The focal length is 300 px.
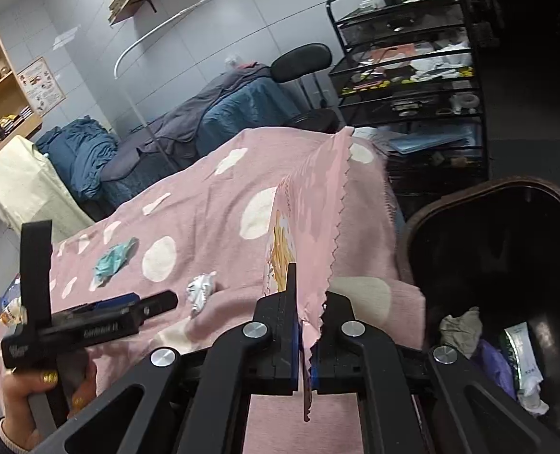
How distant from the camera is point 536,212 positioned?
0.810 ft

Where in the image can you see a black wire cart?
(411,81)

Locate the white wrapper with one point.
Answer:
[200, 291]

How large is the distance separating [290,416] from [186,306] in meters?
0.239

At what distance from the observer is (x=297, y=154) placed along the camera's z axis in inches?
15.31

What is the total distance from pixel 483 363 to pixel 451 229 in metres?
0.233

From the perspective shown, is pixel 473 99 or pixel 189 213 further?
pixel 473 99

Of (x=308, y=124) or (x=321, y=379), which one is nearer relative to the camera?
(x=321, y=379)

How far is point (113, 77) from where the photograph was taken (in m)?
2.056

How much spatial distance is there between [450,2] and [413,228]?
567 mm

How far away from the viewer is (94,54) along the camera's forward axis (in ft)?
6.382

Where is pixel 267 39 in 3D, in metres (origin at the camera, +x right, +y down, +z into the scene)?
(-0.076, -0.906, 1.226)

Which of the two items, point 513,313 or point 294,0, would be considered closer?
point 513,313

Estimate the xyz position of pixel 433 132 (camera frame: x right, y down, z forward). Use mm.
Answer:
(381, -232, 638)

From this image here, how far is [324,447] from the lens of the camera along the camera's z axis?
0.450ft

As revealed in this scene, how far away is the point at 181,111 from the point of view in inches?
42.20

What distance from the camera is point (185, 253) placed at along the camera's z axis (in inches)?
15.65

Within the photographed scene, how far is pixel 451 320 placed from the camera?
0.400 meters

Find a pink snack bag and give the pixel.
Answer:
(315,215)

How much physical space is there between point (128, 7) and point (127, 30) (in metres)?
0.366
